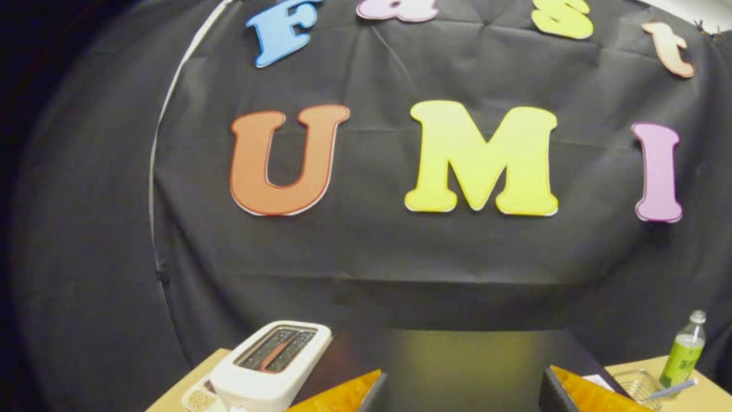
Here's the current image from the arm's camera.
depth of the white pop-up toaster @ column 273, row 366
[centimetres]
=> 31.8 centimetres
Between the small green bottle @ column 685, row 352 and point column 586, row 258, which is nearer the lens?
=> the small green bottle @ column 685, row 352
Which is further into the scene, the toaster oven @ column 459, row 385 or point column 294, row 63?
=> point column 294, row 63
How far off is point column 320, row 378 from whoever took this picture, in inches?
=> 10.1 inches
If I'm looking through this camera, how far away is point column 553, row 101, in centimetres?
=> 60.3 centimetres
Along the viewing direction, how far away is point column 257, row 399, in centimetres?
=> 24.9 centimetres
